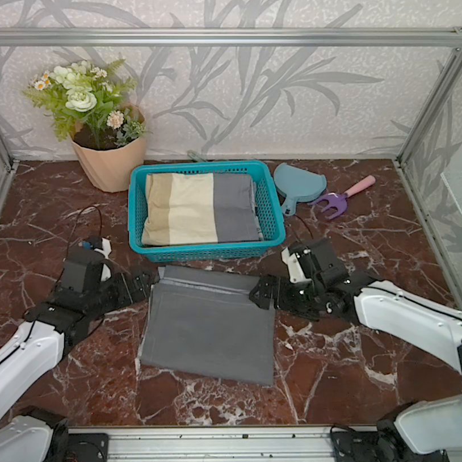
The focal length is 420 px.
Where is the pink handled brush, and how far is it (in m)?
(368, 181), 1.166 m
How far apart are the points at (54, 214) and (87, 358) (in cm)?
40.1
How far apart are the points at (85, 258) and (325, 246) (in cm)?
40.6
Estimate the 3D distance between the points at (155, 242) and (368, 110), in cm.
70.0
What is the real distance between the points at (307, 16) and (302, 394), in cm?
81.4
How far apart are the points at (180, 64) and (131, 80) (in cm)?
13.6
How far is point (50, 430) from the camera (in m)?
0.639
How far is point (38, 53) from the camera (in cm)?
100.9
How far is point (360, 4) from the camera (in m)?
0.936
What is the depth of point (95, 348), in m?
0.882
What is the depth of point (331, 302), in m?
0.662
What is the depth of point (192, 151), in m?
1.259
